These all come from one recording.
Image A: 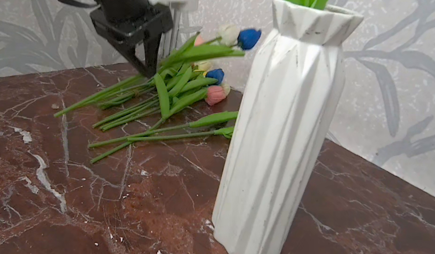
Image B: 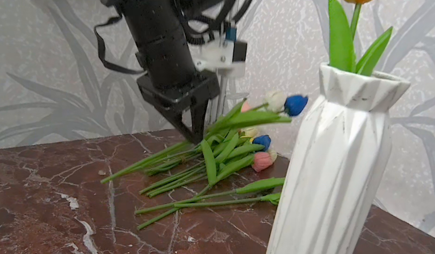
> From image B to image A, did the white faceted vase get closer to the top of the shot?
Yes
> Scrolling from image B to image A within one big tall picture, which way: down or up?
Down
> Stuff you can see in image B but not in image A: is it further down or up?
Up
